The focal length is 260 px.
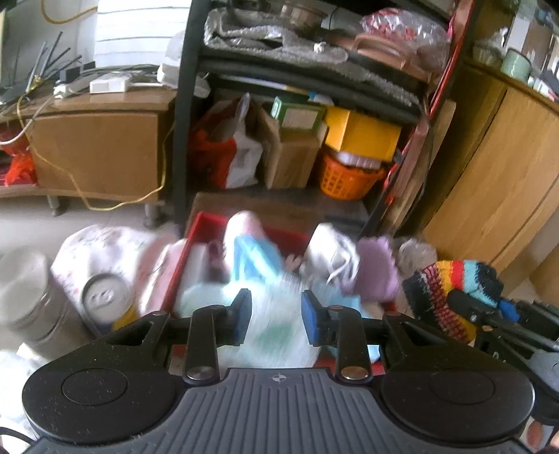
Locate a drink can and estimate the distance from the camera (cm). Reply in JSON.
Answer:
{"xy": [105, 300], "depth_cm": 18.0}

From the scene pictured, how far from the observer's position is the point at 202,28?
13.24 inches

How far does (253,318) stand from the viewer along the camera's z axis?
0.209m

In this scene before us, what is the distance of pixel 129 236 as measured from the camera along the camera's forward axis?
1.148ft

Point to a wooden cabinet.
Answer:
[507, 175]

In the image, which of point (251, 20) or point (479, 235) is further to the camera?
point (479, 235)

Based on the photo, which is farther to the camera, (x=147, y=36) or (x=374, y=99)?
(x=147, y=36)

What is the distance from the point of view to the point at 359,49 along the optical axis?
39.9 cm

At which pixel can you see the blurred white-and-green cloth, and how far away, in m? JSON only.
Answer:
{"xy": [276, 335], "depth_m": 0.209}

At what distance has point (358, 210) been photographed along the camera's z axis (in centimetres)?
77.4

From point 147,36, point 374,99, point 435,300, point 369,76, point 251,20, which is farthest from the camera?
point 147,36

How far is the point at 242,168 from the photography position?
0.661 metres

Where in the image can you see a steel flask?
(28,300)

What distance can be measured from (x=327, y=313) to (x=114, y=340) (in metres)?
0.082

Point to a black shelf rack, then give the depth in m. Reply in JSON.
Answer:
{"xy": [182, 140], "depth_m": 0.501}

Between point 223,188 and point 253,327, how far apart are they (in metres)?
0.524

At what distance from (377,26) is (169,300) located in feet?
1.906

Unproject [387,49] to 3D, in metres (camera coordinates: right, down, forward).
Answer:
(0.209, -0.361, 0.376)

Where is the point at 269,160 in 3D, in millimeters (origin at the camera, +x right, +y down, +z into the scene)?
(-25, -202, 678)

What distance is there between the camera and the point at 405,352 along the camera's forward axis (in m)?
0.065

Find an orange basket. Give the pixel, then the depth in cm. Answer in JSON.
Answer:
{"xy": [349, 178], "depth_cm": 72.9}

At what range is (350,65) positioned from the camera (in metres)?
0.410

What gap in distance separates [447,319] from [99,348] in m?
0.196
